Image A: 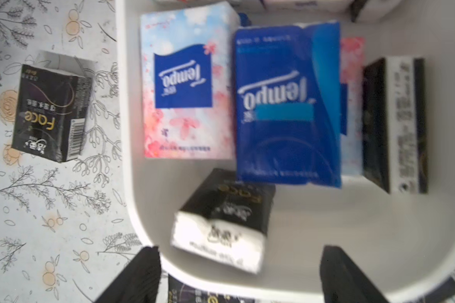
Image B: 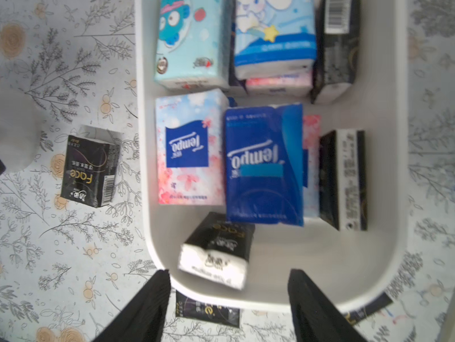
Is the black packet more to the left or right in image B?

left

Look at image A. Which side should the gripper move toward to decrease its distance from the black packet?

left

